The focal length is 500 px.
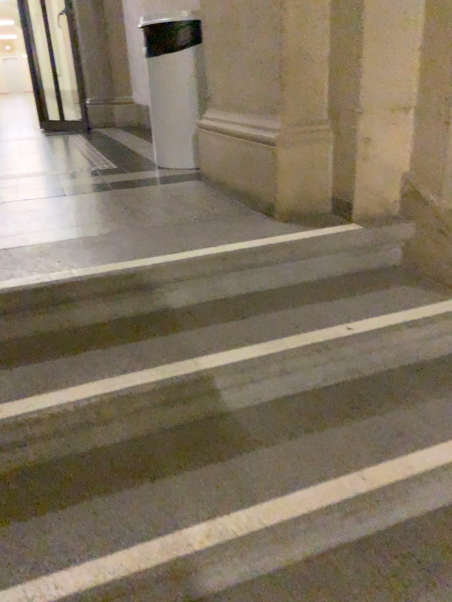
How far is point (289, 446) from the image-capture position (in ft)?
3.61

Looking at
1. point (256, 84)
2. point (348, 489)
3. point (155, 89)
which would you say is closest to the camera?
point (348, 489)

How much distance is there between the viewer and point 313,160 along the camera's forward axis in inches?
64.0

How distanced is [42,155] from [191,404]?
109 inches

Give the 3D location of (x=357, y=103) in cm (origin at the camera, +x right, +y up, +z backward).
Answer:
(38, 55, -144)

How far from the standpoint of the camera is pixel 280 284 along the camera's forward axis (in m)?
1.50

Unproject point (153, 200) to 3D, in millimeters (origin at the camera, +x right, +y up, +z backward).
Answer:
(-282, 371, -1963)

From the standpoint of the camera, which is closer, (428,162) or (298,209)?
(428,162)

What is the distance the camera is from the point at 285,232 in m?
1.47

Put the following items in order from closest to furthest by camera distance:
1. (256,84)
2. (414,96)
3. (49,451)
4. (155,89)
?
(49,451) < (414,96) < (256,84) < (155,89)

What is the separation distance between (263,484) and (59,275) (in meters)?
0.70

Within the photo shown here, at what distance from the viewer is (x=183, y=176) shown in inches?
94.0

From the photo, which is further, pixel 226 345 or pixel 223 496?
pixel 226 345

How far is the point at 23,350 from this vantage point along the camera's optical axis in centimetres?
124

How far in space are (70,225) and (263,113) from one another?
0.74 meters

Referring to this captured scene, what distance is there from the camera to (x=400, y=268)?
1.57 metres

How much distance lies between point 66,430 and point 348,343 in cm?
70

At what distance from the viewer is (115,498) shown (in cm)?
99

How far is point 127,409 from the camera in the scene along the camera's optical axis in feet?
3.58

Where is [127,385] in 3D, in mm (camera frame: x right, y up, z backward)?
(-208, -194, -1066)

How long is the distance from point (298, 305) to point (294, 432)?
379 mm

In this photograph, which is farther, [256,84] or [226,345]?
[256,84]

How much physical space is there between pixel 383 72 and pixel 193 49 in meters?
1.19
